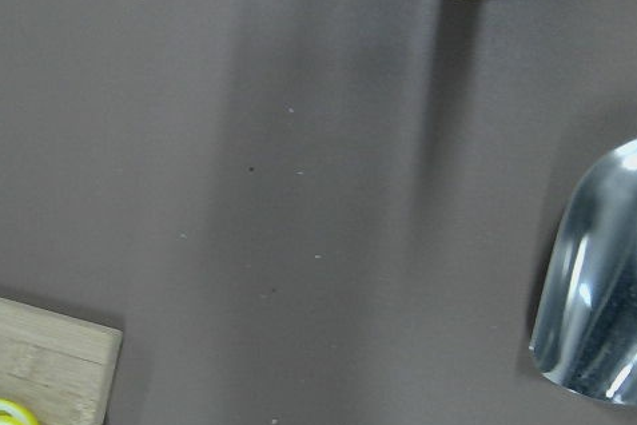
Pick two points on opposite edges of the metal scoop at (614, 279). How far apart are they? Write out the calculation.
True size ≈ 13.6 cm
Edge pixels: (614, 150), (614, 402)
Size in the image = 402 − 150 = 252 px
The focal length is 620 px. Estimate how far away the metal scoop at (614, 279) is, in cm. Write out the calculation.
Distance from the camera = focal length × true size ÷ size in the image = 620 × 13.6 ÷ 252 = 33.5 cm
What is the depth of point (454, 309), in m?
0.364
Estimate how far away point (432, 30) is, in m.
0.373
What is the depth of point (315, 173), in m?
0.380
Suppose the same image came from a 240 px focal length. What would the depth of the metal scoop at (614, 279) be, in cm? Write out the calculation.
Distance from the camera = focal length × true size ÷ size in the image = 240 × 13.6 ÷ 252 = 13.0 cm
